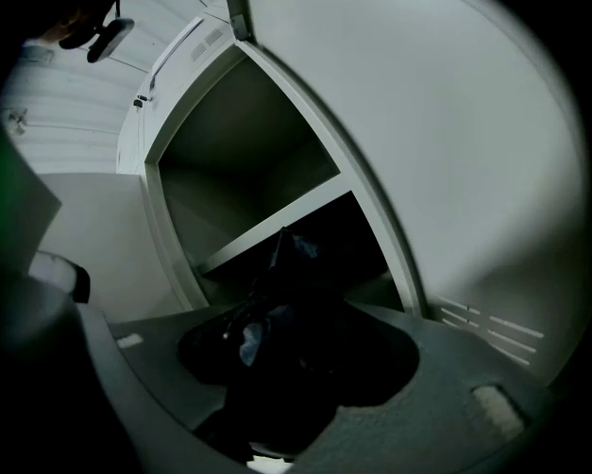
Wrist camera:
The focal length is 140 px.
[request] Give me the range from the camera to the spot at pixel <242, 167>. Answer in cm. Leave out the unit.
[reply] 40.8
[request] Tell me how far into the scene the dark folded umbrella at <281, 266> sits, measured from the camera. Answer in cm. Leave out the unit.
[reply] 10.9
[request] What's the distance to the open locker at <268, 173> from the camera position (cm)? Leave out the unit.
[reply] 51.0
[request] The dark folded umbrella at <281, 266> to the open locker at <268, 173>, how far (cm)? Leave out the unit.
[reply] 49.0
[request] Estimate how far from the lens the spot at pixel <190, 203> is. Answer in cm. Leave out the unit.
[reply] 26.2
